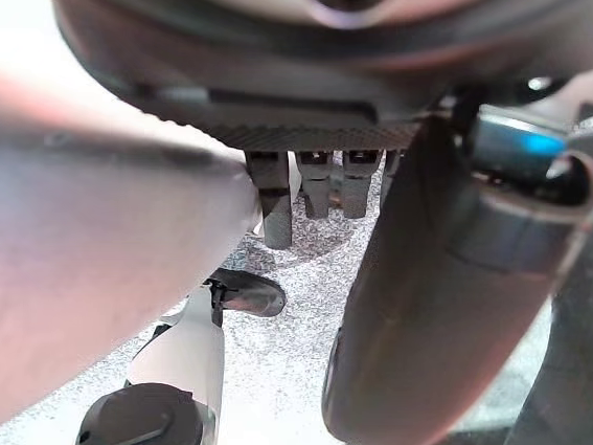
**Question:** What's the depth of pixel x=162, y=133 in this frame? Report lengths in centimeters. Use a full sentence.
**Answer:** Seen from the camera, pixel x=162, y=133 lies at a depth of 9.5 cm.

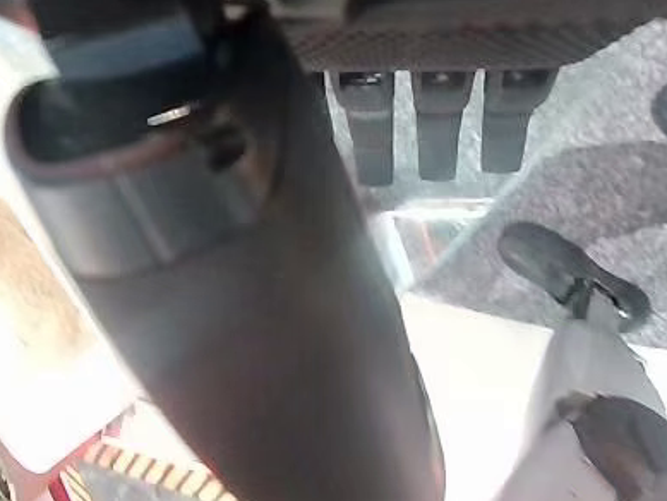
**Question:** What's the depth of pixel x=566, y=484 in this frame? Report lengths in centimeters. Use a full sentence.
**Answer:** Seen from the camera, pixel x=566, y=484 lies at a depth of 28.4 cm.

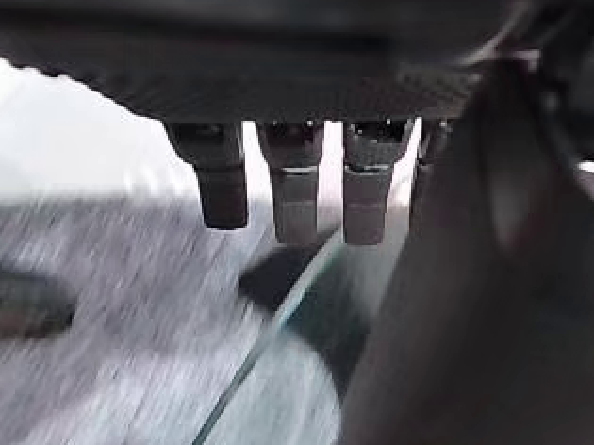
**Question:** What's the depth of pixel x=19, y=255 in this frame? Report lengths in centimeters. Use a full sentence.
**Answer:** Seen from the camera, pixel x=19, y=255 lies at a depth of 57.9 cm.

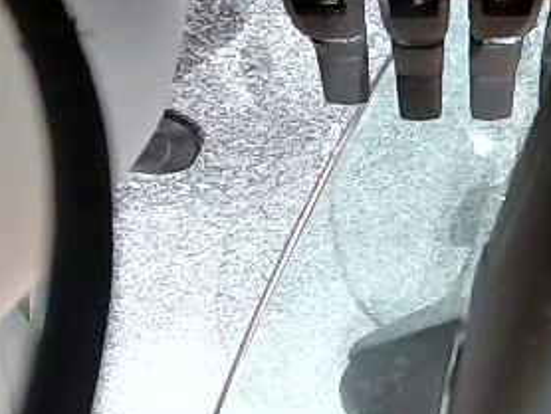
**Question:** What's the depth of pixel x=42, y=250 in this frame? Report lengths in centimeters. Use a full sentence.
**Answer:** Seen from the camera, pixel x=42, y=250 lies at a depth of 8.5 cm.

